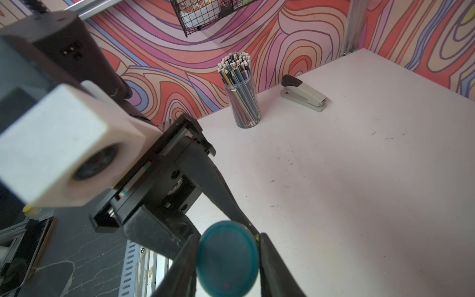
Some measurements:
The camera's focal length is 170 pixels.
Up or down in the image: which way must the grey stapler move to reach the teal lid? Down.
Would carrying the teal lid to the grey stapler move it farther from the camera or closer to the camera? Farther.
